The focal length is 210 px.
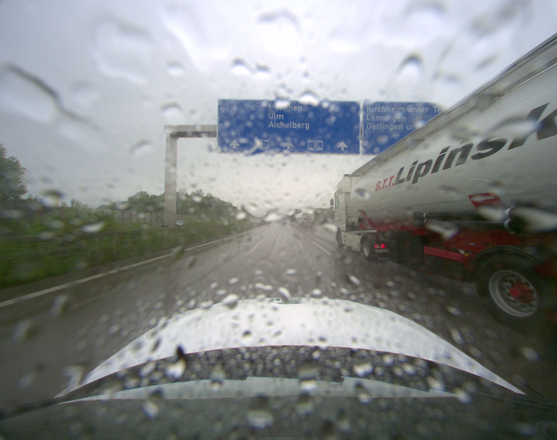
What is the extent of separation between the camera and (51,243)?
686cm

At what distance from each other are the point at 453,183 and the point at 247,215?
33921mm

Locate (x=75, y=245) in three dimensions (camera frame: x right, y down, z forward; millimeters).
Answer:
(-6840, 883, 6886)

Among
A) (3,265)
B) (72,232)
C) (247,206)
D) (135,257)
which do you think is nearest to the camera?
(3,265)

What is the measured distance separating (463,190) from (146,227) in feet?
43.7

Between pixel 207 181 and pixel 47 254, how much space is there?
9.64 metres

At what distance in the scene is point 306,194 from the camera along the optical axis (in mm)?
15015

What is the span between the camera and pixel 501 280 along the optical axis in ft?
9.52

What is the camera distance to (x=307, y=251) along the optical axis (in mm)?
35699

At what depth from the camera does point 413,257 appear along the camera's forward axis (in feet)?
20.1

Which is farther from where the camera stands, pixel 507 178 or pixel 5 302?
pixel 5 302

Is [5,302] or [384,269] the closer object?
[5,302]

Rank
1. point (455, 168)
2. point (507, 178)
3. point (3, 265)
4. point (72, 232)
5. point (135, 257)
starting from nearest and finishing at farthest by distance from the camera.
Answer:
point (507, 178)
point (455, 168)
point (3, 265)
point (72, 232)
point (135, 257)

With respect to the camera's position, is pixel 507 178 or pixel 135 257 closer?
pixel 507 178

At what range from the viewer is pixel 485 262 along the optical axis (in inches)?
126

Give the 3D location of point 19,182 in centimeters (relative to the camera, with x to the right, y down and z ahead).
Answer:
(-3109, -427, 2462)

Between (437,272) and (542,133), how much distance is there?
2739 millimetres

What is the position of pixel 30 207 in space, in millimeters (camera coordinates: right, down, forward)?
(-29147, -1355, 24150)

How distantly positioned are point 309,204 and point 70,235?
3150cm

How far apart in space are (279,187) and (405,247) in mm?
10189

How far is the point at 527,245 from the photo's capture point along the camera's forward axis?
3001mm

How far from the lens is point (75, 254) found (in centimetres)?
660

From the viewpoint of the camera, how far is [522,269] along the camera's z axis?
9.13 feet
